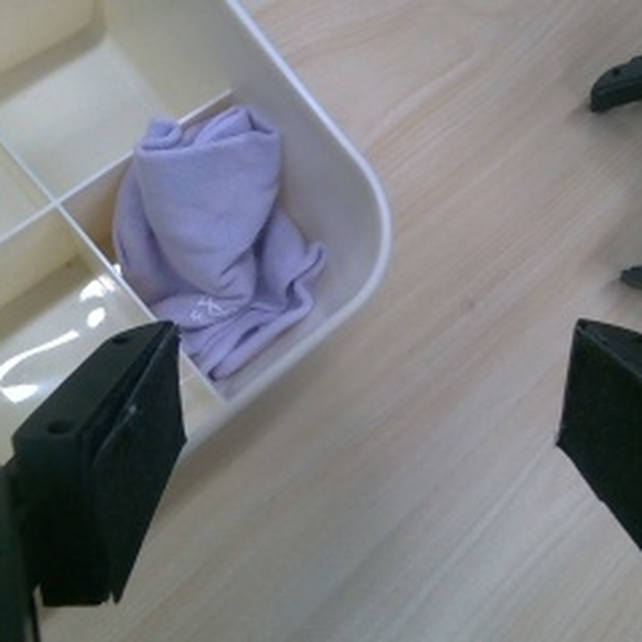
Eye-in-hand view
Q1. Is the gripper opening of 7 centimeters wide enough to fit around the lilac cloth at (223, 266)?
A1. yes

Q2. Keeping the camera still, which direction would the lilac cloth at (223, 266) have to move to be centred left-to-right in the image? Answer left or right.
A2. right

